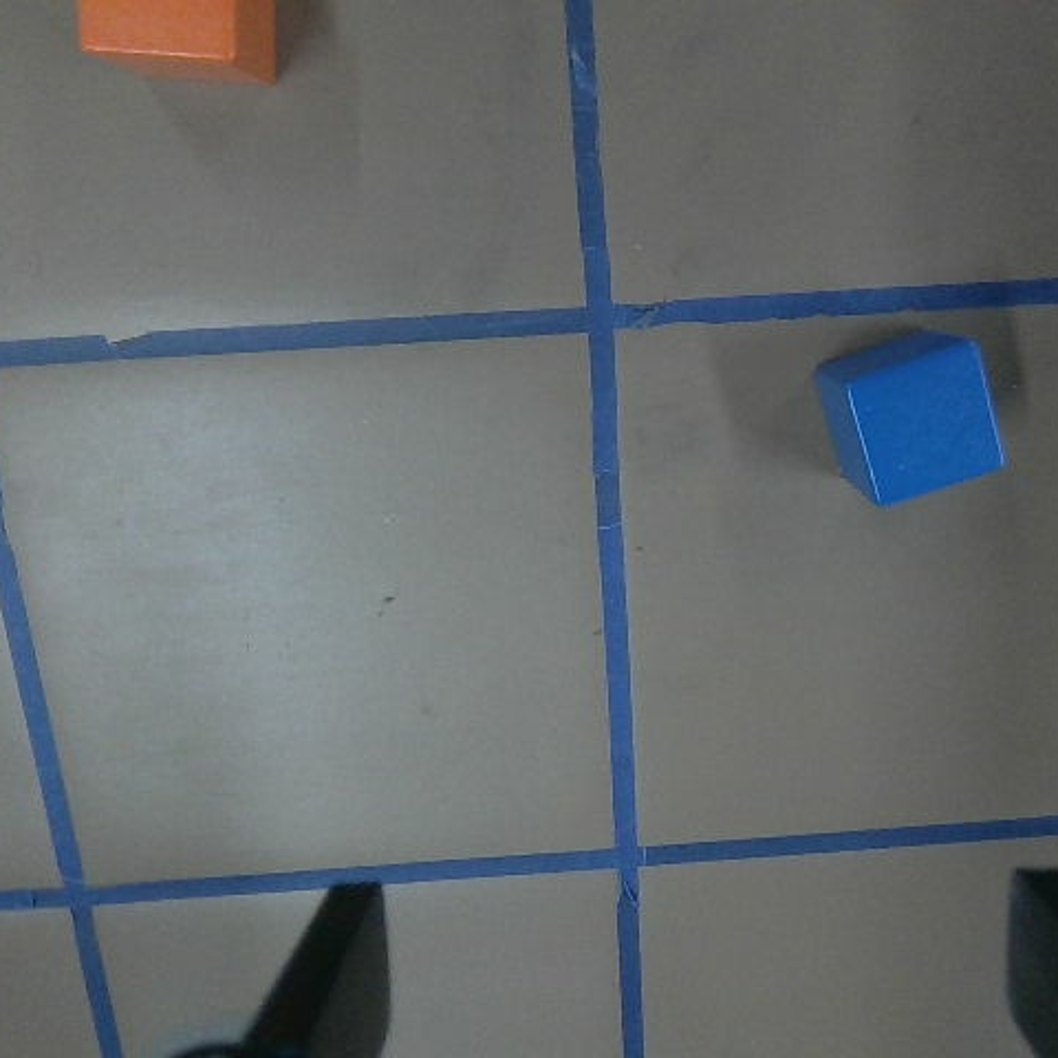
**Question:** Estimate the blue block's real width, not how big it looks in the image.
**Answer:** 0.058 m

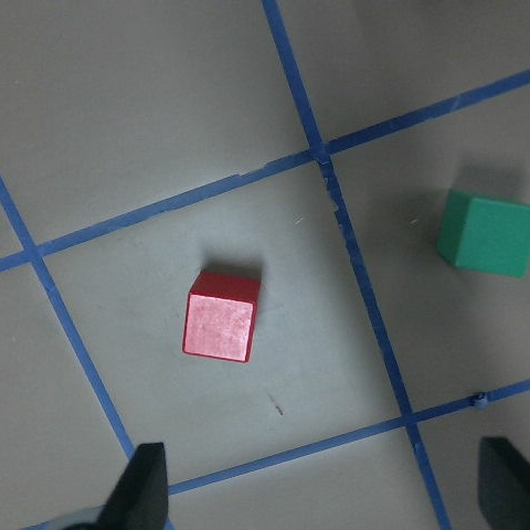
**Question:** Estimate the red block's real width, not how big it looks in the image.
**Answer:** 0.048 m

